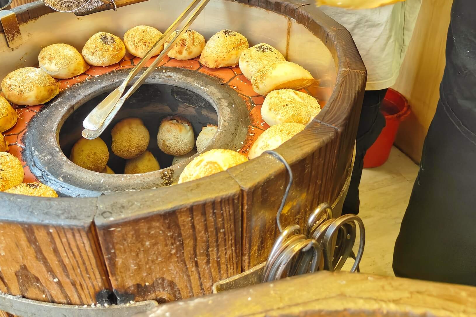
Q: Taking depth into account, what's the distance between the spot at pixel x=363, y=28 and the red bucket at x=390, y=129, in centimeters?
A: 52.3 centimetres.
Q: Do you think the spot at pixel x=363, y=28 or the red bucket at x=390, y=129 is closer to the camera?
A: The spot at pixel x=363, y=28.
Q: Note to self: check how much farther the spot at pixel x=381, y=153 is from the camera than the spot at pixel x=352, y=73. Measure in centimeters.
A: 86.3 centimetres.
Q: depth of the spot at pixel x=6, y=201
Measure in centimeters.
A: 61.3 centimetres.
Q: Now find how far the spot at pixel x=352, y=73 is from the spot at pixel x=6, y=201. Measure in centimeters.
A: 51.3 centimetres.
